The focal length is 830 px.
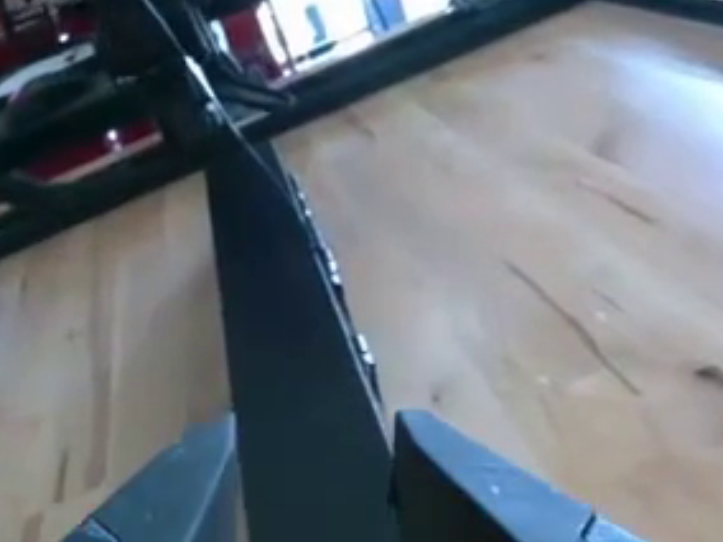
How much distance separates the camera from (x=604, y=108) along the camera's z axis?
1.702ft

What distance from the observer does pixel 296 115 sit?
27.69 inches

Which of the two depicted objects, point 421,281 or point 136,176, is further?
point 136,176

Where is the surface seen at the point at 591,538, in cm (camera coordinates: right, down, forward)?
(1.9, 2.3, 7.3)

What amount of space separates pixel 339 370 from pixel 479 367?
0.08 metres

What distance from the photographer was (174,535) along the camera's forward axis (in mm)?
67

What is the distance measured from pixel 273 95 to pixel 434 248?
31.0 centimetres

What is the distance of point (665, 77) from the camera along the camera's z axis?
528 mm

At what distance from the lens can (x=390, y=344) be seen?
15.03 inches

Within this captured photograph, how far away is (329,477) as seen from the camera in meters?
0.24

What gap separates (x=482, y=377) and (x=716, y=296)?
3.71 inches

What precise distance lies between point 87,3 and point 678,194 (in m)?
0.36

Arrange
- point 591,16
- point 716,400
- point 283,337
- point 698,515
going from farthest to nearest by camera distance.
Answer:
point 591,16 > point 283,337 > point 716,400 > point 698,515

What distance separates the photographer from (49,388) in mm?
452

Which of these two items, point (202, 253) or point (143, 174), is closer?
point (202, 253)

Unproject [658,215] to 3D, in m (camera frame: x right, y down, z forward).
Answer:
(0.134, -0.025, 0.402)

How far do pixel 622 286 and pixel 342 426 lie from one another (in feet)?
0.53

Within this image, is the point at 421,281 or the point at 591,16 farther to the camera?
the point at 591,16

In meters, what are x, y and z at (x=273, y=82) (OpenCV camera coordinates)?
(-0.079, -0.165, 0.731)

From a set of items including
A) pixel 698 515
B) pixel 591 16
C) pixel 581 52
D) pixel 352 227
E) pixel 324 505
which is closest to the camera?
pixel 324 505

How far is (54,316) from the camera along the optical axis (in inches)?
21.06

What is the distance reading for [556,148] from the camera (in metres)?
0.49

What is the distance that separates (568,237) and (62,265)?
1.249 ft
